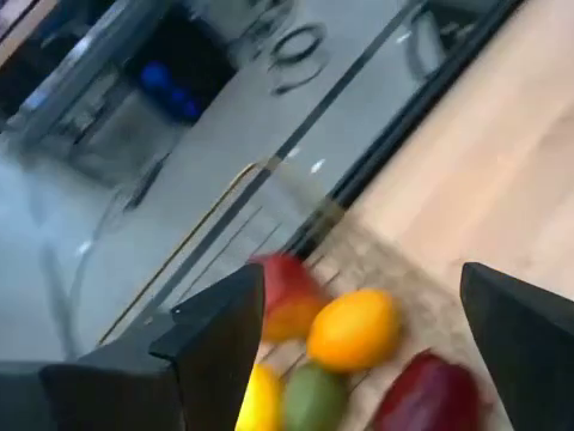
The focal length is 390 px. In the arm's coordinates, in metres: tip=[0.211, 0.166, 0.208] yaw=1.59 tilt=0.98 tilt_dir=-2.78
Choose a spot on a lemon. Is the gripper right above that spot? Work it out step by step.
Lemon: pixel (256, 401)
Where the gripper would land: (471, 382)
Offset right in the picture ≈ -0.163 m
Offset up in the picture ≈ -0.004 m
Picture right, in the arm's axes = (cos(yaw), sin(yaw)) = (cos(1.59), sin(1.59)) = (-0.019, 1.000)
Picture up, in the arm's axes = (-sin(yaw), cos(yaw)) = (-1.000, -0.019)
Move = offset right × picture right + offset up × picture up = -0.163 × (-0.019, 1.000) + (-0.004) × (-1.000, -0.019) = (0.007, -0.163) m
Goal = tip + move = (0.211, 0.166) + (0.007, -0.163) = (0.218, 0.003) m
Distance to move = √(0.007² + (-0.163)²) = 0.163 m
Lined up (within 0.02 m)? 0.163 ≥ 0.02, so no
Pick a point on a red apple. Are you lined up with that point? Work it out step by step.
Red apple: pixel (289, 293)
Where the gripper would land: (471, 382)
Offset right in the picture ≈ -0.120 m
Offset up in the picture ≈ 0.068 m
Picture right, in the arm's axes = (cos(yaw), sin(yaw)) = (cos(1.59), sin(1.59)) = (-0.019, 1.000)
Picture up, in the arm's axes = (-sin(yaw), cos(yaw)) = (-1.000, -0.019)
Move = offset right × picture right + offset up × picture up = -0.120 × (-0.019, 1.000) + 0.068 × (-1.000, -0.019) = (-0.066, -0.121) m
Goal = tip + move = (0.211, 0.166) + (-0.066, -0.121) = (0.145, 0.045) m
Distance to move = √((-0.066)² + (-0.121)²) = 0.138 m
Lined up (within 0.02 m)? 0.138 ≥ 0.02, so no
